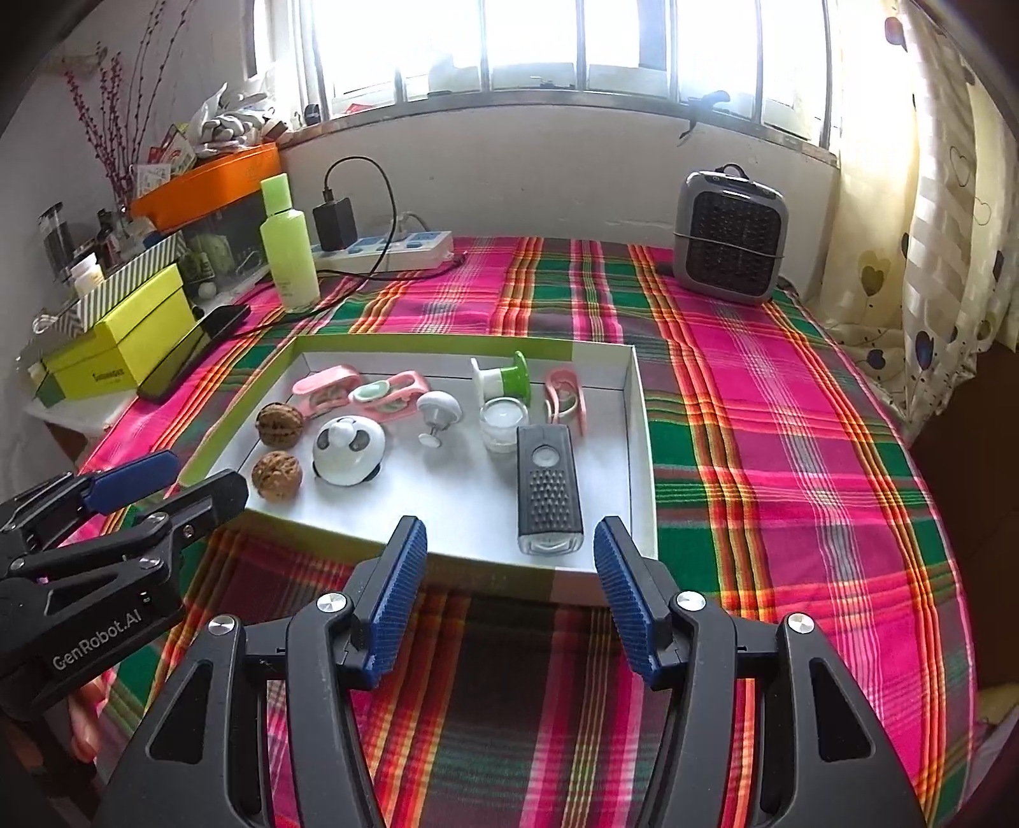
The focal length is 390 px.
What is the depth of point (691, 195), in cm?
30.2
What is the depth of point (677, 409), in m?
0.238
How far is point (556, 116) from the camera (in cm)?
43.3
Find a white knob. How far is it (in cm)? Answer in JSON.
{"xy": [438, 409], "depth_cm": 21.9}
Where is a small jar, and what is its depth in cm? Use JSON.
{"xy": [504, 422], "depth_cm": 21.0}
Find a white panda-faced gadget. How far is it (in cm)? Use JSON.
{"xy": [349, 451], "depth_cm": 19.9}
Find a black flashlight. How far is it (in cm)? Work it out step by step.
Position in the image: (549, 488)
Endpoints: (517, 490), (577, 489)
Span in the image = sqrt((577 - 517)^2 + (490 - 489)^2) = 60 px
Actual span ≈ 2.7 cm
Distance = focal length * actual span / span in the image = 390 * 2.7 / 60 = 17.6 cm
